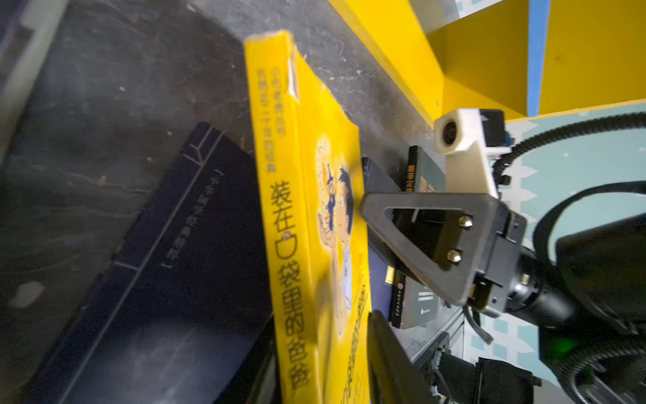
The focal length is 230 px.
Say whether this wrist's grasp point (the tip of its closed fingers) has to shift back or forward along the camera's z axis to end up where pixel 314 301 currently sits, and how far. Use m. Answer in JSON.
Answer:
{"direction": "back", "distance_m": 0.025}

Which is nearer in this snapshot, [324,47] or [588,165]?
[324,47]

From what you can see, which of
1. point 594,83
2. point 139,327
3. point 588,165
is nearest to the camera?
point 139,327

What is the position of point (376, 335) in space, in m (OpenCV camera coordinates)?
(0.017, 0.045, 0.078)

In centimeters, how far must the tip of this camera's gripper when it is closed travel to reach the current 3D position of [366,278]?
8.6

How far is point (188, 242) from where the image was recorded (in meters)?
0.107

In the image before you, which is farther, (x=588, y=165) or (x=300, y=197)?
(x=588, y=165)

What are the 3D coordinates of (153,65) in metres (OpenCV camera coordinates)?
(-0.080, -0.056, 0.104)

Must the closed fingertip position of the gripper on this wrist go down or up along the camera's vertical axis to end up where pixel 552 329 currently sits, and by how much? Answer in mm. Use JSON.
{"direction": "down", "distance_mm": 53}

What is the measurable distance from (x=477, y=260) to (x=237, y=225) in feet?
0.463

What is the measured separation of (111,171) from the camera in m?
0.094

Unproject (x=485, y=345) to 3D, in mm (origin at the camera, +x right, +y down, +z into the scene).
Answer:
(436, 387, 620)

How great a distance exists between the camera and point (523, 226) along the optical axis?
0.143 metres

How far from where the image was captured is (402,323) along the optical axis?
25.3cm

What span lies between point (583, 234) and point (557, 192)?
557mm

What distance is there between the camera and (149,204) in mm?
98

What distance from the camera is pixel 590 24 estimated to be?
305 millimetres

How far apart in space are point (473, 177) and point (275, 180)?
17.5 centimetres

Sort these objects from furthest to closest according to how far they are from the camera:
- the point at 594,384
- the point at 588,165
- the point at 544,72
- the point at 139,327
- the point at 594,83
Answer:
the point at 588,165 > the point at 544,72 > the point at 594,83 > the point at 594,384 > the point at 139,327

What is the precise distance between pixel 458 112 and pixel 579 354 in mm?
194

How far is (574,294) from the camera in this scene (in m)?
0.156

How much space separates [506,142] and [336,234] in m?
0.186

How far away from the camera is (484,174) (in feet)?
0.566

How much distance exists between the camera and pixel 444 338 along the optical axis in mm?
438

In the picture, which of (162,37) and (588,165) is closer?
(162,37)

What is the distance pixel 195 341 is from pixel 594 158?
2.706ft

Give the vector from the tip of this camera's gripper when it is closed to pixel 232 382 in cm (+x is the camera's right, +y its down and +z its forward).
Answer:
(-2.4, -0.5, -3.5)
